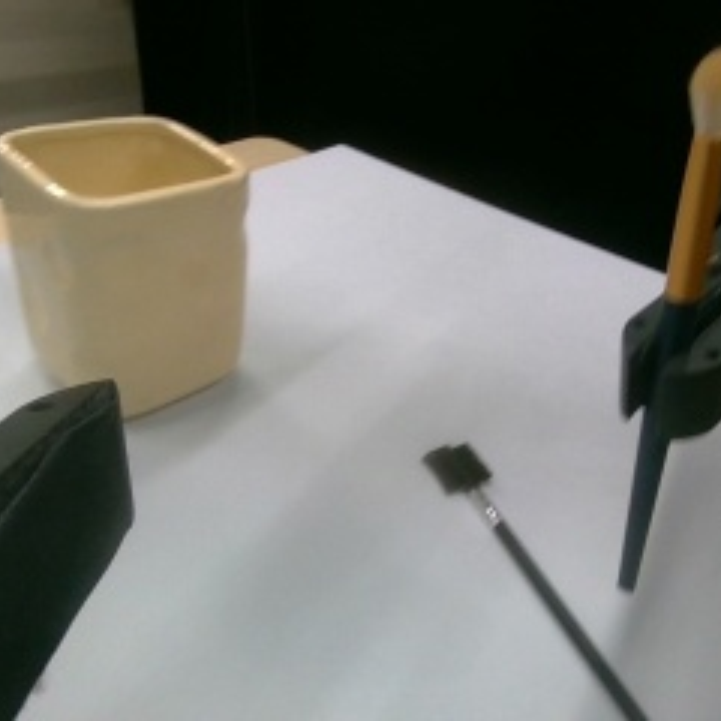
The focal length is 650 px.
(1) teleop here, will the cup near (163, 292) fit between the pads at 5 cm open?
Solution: no
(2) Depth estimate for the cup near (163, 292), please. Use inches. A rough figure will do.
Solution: Depth: 10 in.
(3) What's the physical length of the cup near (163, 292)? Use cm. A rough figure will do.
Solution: Roughly 13 cm.
